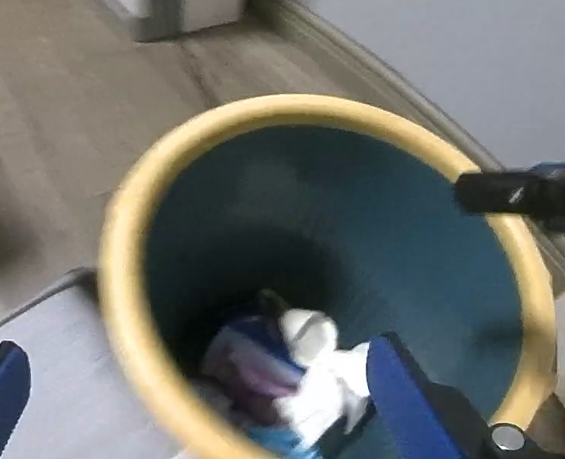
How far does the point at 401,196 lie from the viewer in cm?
35.6

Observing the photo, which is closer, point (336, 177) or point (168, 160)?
point (168, 160)

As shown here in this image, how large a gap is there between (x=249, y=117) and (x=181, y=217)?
0.078 meters

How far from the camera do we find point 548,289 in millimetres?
259

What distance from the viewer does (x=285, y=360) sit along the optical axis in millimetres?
420

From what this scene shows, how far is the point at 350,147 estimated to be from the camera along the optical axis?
0.341 m

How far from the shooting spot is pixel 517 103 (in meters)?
0.584

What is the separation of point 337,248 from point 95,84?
515mm

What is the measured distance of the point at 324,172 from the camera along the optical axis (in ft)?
1.174

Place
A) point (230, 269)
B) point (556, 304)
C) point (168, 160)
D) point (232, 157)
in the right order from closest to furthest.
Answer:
point (168, 160), point (232, 157), point (230, 269), point (556, 304)

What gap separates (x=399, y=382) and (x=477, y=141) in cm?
65.1

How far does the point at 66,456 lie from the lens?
0.598ft

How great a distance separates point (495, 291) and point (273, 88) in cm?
57.4

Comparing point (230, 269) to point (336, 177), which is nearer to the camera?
point (336, 177)

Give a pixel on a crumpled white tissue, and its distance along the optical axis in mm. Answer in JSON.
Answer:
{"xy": [326, 378], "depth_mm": 402}

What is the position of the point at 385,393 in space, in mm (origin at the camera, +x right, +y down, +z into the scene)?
(26, 39, 106)

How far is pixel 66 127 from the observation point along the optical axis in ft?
2.063

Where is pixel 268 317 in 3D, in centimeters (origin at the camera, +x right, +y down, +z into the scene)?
(-1.3, 8.5, 45.1)
